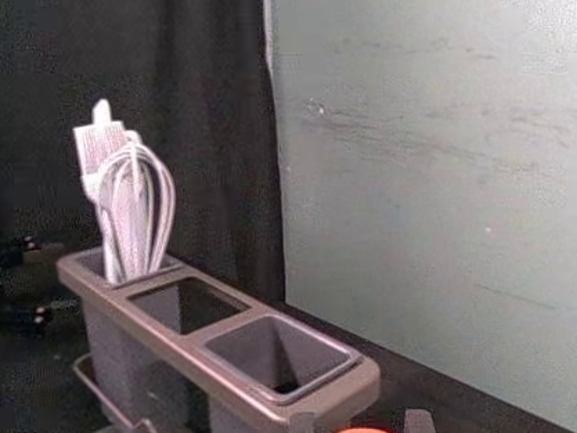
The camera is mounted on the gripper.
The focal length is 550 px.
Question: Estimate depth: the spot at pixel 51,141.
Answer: Approximately 88 cm.

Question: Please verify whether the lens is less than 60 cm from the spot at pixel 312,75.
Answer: No

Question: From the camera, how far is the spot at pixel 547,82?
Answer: It's 65 cm away.

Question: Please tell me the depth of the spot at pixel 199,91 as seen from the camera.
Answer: It's 96 cm away.

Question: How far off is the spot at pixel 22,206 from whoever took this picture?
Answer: Roughly 88 cm.

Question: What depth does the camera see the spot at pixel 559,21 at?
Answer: It's roughly 63 cm from the lens.

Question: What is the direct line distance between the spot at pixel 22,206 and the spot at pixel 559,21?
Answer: It's about 81 cm.

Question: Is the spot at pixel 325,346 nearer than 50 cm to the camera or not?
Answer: Yes

